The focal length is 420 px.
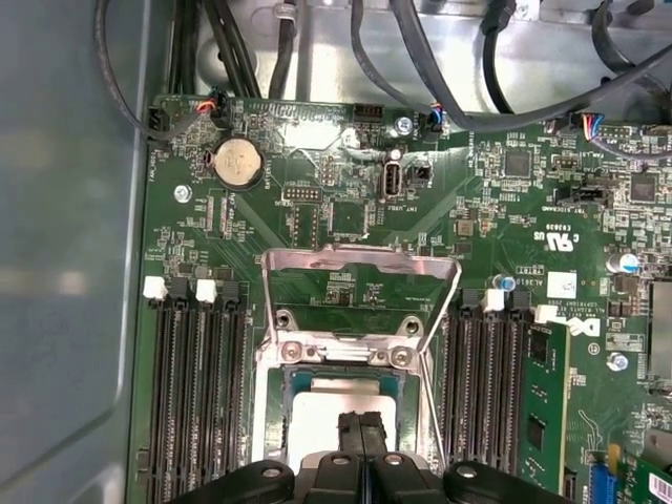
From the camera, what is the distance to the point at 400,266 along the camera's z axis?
0.181m

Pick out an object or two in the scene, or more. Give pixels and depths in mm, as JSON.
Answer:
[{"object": "green memory stick", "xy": [541, 404], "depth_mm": 162}]

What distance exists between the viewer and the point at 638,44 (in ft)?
0.665

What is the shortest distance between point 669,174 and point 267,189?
7.12 inches

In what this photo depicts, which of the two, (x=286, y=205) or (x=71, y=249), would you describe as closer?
(x=71, y=249)

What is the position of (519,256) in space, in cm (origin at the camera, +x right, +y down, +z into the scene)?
(8.2, 0.0, 18.4)

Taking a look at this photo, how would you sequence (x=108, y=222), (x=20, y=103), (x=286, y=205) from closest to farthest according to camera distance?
1. (x=20, y=103)
2. (x=108, y=222)
3. (x=286, y=205)

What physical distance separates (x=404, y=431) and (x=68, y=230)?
0.491ft

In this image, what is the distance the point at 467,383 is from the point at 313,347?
6.8 cm

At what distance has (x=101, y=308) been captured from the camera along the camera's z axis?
154mm

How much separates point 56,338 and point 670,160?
0.256m

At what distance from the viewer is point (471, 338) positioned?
178mm

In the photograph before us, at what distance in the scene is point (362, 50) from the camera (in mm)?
133

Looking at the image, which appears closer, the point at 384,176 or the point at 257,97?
the point at 384,176

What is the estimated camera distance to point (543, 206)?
18.5 centimetres

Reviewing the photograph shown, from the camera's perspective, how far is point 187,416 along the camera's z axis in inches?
6.91

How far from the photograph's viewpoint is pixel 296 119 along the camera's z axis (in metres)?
0.183

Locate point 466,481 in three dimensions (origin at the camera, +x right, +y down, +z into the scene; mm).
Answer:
(31, 52, 95)
